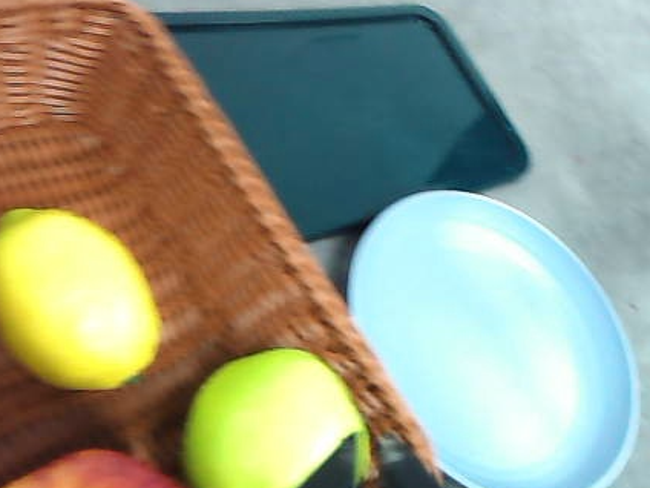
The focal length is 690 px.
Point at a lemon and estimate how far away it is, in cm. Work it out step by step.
Location: (68, 292)
Endpoints: (36, 209), (102, 389)
Apparent span = √((102 - 36)² + (389 - 209)²) = 192 px
Physical span ≈ 7.4 cm
Distance = focal length · physical span / apparent span = 690 · 7.4 / 192 = 26.6 cm
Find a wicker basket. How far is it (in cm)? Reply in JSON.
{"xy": [49, 95], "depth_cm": 34.4}
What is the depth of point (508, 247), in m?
0.478
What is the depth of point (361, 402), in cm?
30.2
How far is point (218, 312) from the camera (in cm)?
33.4
